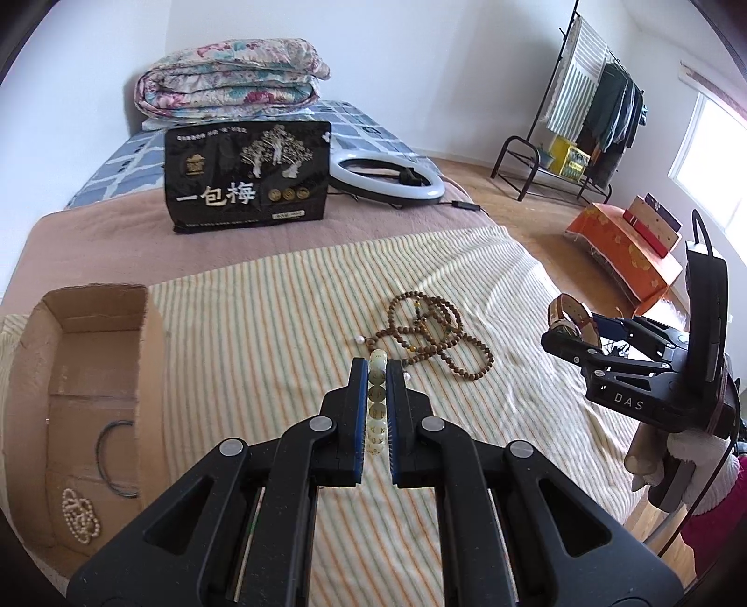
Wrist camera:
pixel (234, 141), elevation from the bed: 11.7 cm
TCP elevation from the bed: 12.0 cm
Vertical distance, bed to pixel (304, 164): 8.2 cm
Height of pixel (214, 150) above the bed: 10.9 cm
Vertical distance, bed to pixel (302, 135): 12.1 cm
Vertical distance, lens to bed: 23.6 cm
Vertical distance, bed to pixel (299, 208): 2.1 cm
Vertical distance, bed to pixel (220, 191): 5.5 cm
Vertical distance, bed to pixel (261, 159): 9.1 cm
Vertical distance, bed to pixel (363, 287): 0.0 cm
